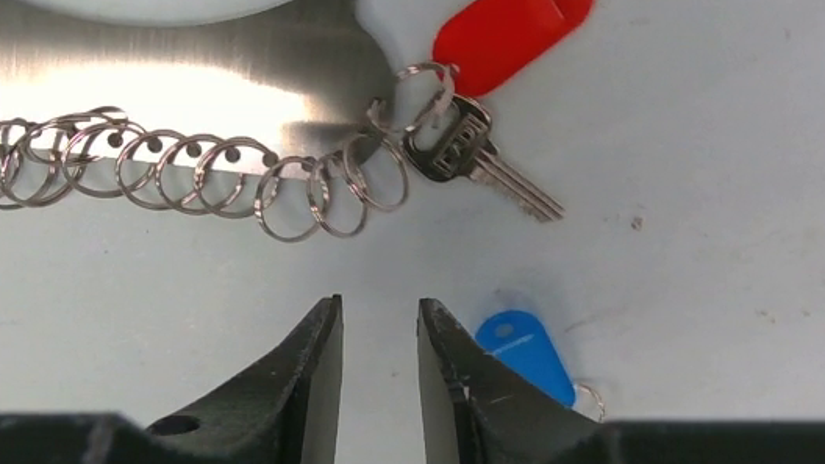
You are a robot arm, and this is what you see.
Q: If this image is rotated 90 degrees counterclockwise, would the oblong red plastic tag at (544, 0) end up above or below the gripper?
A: Above.
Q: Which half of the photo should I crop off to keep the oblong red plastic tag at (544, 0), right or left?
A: Left.
